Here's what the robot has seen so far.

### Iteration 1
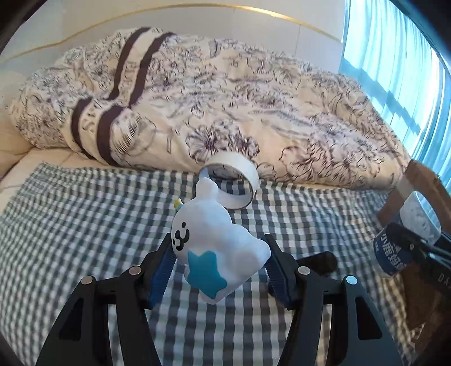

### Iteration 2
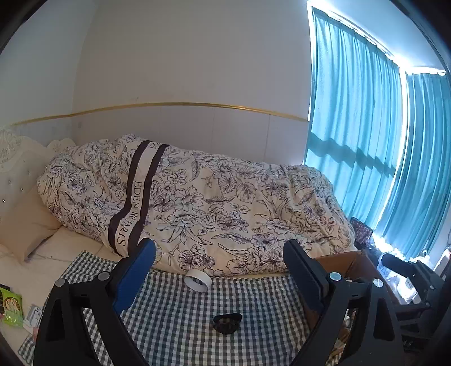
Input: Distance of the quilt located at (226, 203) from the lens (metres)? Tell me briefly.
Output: 0.731m, roughly.
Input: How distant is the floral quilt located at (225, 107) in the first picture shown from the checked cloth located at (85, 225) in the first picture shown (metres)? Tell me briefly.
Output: I'd say 0.336m.
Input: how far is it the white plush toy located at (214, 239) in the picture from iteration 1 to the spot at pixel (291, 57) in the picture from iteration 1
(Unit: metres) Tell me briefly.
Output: About 0.668m.
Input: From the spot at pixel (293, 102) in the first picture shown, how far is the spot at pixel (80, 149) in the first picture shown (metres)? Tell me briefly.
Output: The distance is about 0.527m.
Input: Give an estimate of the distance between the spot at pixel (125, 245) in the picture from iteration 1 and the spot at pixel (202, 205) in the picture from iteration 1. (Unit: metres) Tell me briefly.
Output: The distance is about 0.152m.
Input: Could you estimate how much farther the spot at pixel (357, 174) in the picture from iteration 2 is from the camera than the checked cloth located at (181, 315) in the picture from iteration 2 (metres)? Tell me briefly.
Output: It's 0.950m farther away.
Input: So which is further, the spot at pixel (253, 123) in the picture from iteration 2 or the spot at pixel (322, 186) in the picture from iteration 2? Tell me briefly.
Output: The more distant is the spot at pixel (253, 123) in the picture from iteration 2.
